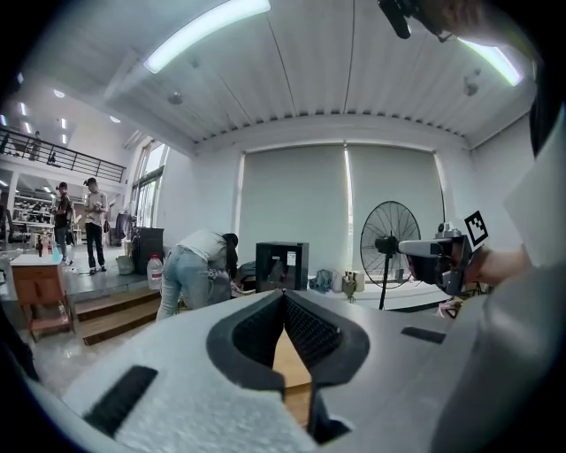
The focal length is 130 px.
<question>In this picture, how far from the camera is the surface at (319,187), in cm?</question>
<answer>Estimated at 196.4 cm.</answer>
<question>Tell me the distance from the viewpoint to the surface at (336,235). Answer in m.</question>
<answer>Looks like 1.872 m.</answer>
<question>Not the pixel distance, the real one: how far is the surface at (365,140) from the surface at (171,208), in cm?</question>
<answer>Just about 399.0 cm.</answer>
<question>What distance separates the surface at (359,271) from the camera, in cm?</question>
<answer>Its depth is about 174.6 cm.</answer>
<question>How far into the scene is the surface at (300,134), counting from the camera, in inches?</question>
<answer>I'd say 74.6 in.</answer>
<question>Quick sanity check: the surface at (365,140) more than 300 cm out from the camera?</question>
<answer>No.</answer>
